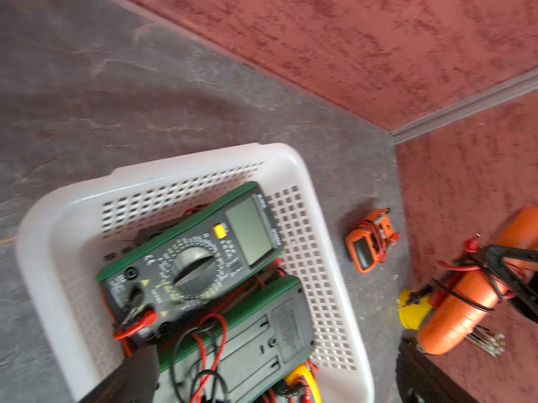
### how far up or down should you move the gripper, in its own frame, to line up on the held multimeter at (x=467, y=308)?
down 0.107 metres

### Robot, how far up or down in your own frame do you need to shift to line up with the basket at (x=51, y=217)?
up 0.021 metres

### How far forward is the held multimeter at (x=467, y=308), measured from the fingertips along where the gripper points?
about 0.128 metres

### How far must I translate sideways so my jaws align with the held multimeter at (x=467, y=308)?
right 0.200 metres

